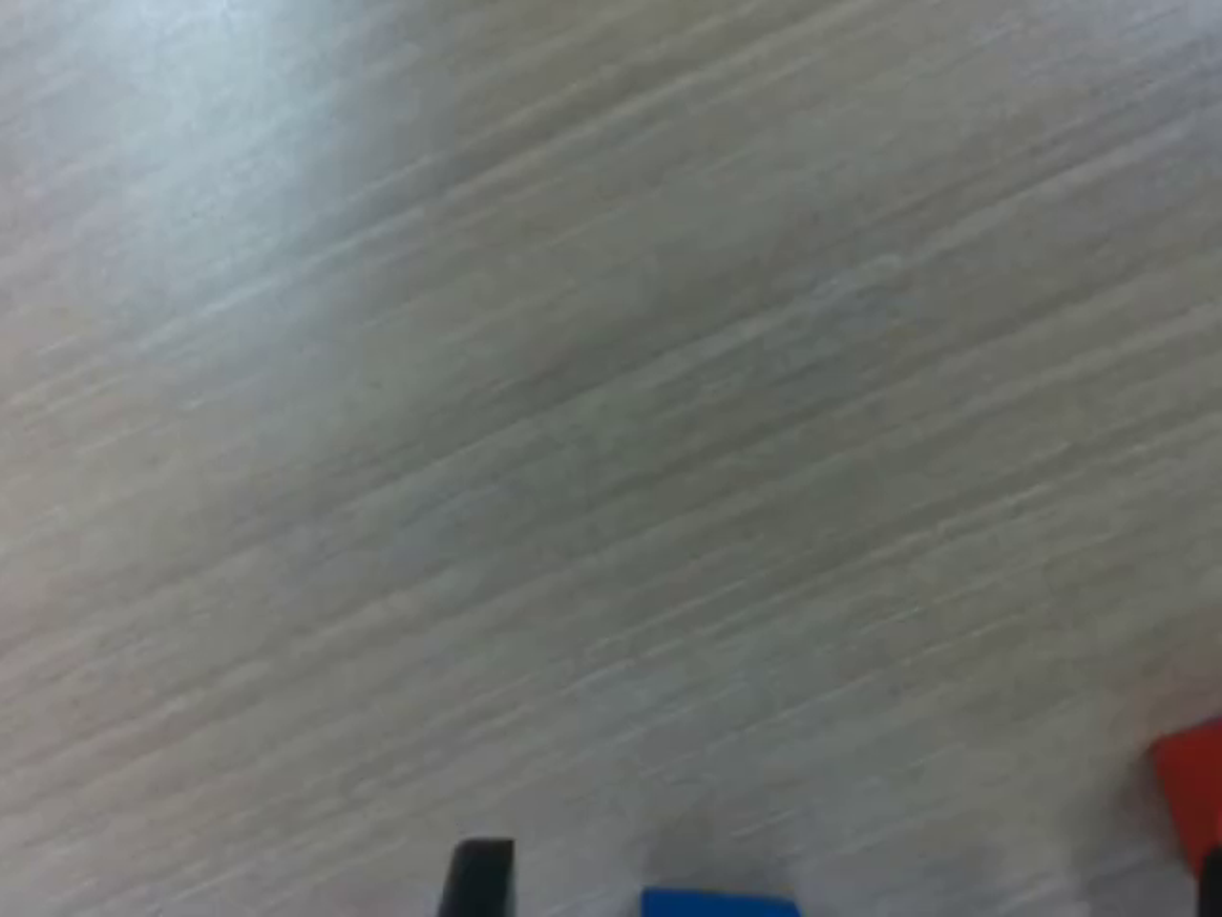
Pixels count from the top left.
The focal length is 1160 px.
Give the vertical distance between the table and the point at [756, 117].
0.0 centimeters
